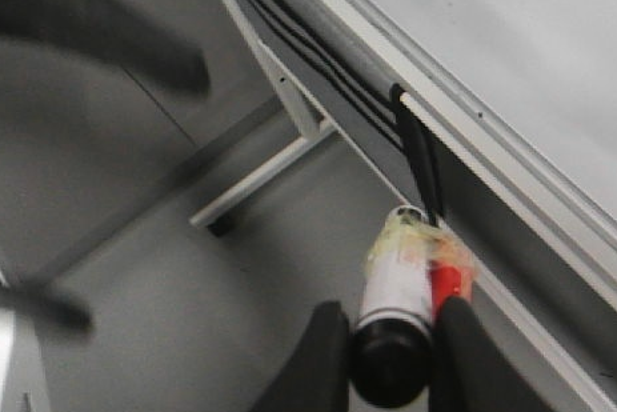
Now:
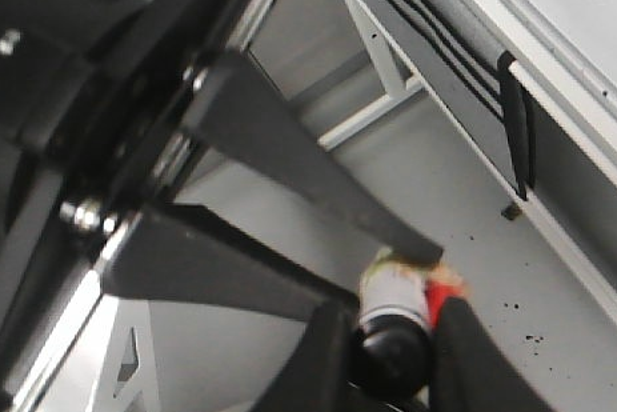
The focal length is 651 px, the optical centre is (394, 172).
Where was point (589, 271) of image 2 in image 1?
[503, 294]
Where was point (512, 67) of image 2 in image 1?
[403, 97]
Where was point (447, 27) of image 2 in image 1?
[340, 64]
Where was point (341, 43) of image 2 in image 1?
[252, 89]
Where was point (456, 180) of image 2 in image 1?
[377, 218]
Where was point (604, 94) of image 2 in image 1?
[480, 115]
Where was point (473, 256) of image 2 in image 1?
hidden
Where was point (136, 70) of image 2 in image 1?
moved
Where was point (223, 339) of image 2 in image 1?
[144, 406]
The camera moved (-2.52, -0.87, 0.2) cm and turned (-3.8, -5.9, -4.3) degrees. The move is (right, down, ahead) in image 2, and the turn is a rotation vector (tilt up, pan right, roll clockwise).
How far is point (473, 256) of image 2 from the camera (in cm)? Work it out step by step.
In image 1: hidden, so can't triangulate
Depth: about 121.1 cm
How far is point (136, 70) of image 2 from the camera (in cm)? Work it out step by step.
In image 1: it moved, so can't triangulate
Depth: about 14.5 cm
